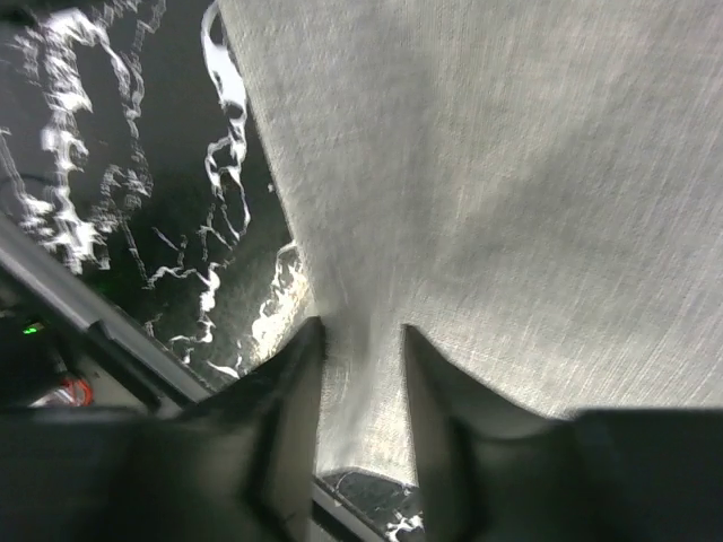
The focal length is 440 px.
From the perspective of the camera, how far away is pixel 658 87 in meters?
0.106

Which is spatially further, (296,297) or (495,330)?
(296,297)

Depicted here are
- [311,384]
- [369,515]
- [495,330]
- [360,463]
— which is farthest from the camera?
[369,515]

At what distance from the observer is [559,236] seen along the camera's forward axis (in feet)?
0.445

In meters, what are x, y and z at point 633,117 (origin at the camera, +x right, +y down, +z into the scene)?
(0.068, -0.040, 0.112)

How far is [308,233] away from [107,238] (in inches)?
5.69

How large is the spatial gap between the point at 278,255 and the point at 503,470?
0.528 feet

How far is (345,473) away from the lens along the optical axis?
24.7 cm

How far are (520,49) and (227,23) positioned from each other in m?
0.099

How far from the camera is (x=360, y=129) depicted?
14.4cm

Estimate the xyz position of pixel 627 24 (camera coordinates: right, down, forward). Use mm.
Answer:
(62, -60, 103)

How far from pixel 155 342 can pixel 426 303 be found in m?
0.190

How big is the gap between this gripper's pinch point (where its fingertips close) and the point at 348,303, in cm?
2.9

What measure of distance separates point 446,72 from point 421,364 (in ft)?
0.273

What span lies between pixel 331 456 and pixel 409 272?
0.121 meters

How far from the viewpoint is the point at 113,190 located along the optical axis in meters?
0.223

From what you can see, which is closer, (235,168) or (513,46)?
(513,46)

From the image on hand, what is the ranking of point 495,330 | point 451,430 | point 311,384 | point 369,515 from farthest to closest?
1. point 369,515
2. point 495,330
3. point 311,384
4. point 451,430

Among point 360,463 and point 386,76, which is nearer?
point 386,76

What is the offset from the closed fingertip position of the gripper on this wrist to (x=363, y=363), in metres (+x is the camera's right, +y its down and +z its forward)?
(0.001, 0.018, 0.042)

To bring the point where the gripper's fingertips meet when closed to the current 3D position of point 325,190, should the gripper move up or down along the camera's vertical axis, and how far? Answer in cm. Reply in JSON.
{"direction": "up", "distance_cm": 5.0}

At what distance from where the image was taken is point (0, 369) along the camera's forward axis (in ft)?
0.918

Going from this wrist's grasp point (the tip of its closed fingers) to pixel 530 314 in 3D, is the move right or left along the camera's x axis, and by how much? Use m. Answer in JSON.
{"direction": "right", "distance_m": 0.059}

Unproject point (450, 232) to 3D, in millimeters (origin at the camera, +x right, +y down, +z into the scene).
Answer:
(29, -15, 152)

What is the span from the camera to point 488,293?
0.158 meters

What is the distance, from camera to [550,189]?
129 mm

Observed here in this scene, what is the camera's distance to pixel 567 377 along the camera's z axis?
6.19 inches
